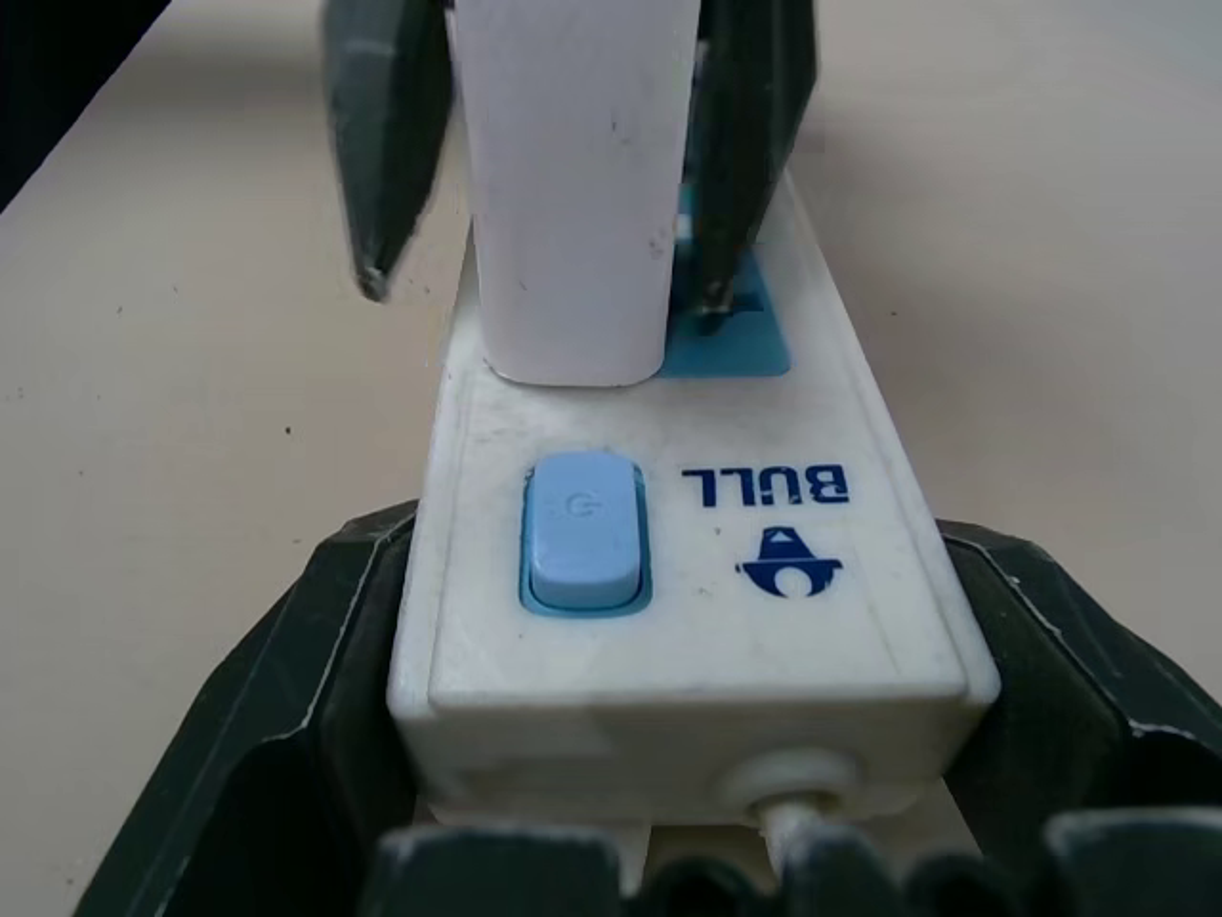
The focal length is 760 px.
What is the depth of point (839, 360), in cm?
9.3
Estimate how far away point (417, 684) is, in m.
0.07
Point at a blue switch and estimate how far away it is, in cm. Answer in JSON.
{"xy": [577, 530], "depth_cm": 7.3}
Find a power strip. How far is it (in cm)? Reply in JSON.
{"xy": [690, 572], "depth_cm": 7.3}
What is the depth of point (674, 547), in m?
0.07
